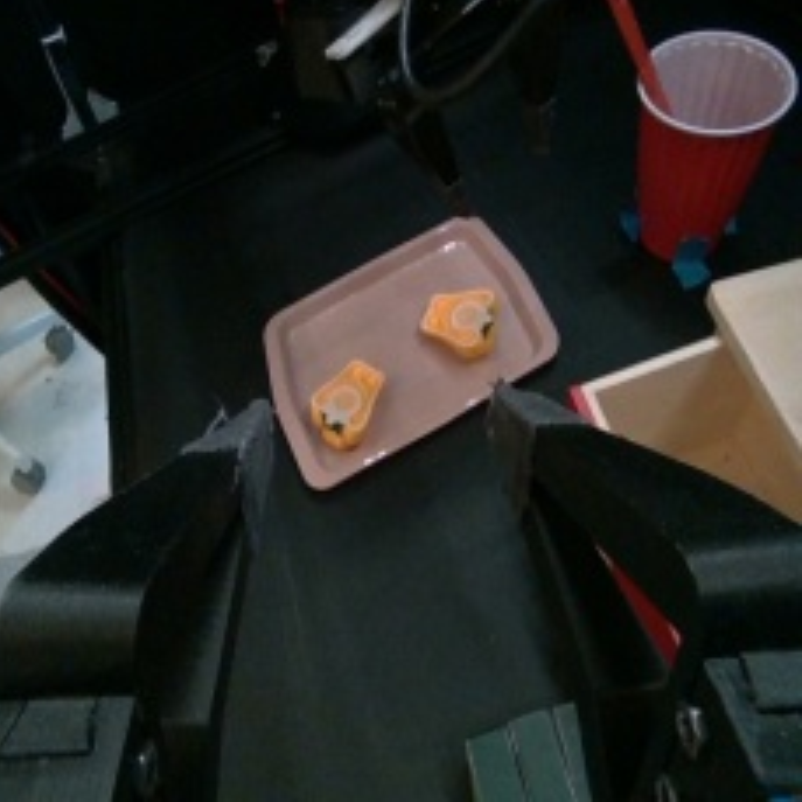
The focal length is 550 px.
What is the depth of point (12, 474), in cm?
118.1
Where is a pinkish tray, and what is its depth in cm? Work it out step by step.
Location: (369, 313)
Endpoints: (356, 269), (441, 423)
Apparent span = √((441 - 356)² + (423 - 269)²) = 176 px
Actual span ≈ 14.0 cm
Distance from the camera = focal length × actual span / apparent span = 550 × 14.0 / 176 = 43.8 cm
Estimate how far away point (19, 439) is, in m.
1.298
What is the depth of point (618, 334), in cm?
41.3
